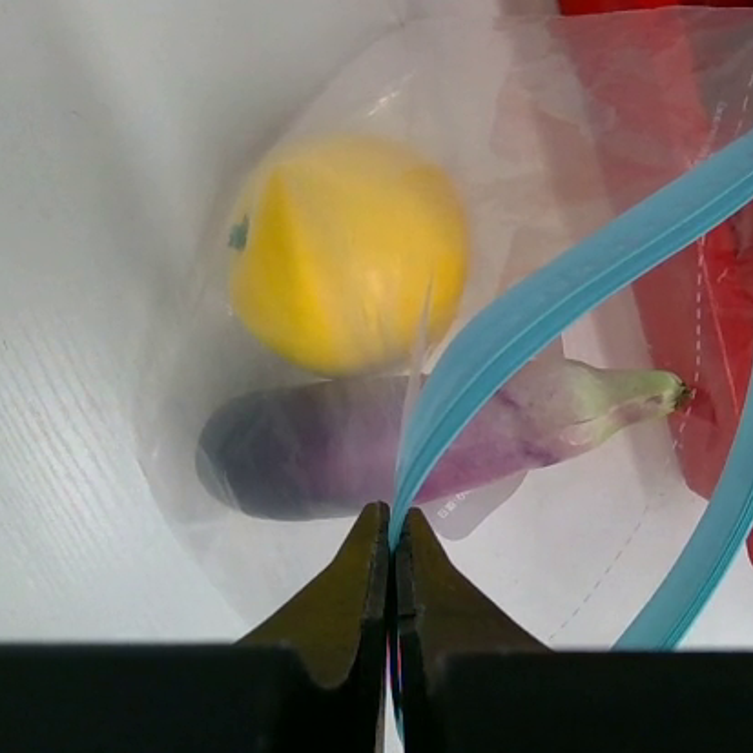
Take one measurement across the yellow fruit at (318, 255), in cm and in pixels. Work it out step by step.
Physical size ≈ 7.3 cm
Edge pixels: (234, 255), (465, 255)
Apparent size = 465 − 234 = 231 px
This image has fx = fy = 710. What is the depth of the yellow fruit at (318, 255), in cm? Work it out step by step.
Distance = focal length × physical size ÷ apparent size = 710 × 7.3 ÷ 231 = 22.4 cm
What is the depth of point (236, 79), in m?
0.252
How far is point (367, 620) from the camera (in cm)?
8.6
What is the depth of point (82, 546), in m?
0.278
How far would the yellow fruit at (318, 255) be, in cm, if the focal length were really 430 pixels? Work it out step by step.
Distance = focal length × physical size ÷ apparent size = 430 × 7.3 ÷ 231 = 13.6 cm
